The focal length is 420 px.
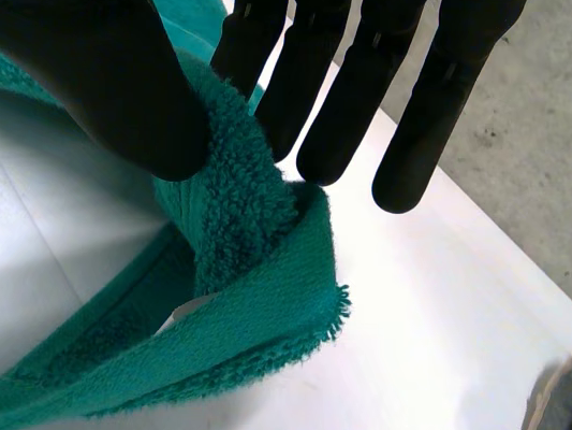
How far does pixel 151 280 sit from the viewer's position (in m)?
0.165

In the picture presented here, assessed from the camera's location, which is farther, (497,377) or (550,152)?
(550,152)

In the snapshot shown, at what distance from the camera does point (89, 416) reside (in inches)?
4.98

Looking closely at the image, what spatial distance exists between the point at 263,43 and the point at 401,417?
0.590 feet

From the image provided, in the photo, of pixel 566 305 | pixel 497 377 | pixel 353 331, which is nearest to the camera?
pixel 353 331

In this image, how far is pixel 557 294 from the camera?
505mm

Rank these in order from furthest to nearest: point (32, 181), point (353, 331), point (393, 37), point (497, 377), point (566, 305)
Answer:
point (566, 305), point (497, 377), point (353, 331), point (32, 181), point (393, 37)

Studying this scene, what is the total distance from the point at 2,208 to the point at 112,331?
0.063m

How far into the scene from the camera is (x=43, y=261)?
14.9 cm

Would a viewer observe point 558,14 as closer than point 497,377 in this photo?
No

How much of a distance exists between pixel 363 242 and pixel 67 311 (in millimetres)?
200

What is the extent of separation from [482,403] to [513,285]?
20.2cm

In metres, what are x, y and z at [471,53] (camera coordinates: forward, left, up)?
(0.114, -0.050, 0.043)

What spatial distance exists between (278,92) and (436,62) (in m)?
0.047

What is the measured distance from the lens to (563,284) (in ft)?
1.796

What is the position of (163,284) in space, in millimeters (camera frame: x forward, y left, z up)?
(166, 48, -27)

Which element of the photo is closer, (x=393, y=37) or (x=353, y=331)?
(x=393, y=37)

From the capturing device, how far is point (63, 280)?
0.149m

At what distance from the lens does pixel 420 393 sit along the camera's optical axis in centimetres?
22.6

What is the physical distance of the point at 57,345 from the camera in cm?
13.0

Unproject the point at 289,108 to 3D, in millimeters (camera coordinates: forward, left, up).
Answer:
(133, -1, 34)

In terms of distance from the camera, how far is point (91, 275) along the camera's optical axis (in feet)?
0.512

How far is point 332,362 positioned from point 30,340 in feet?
0.420
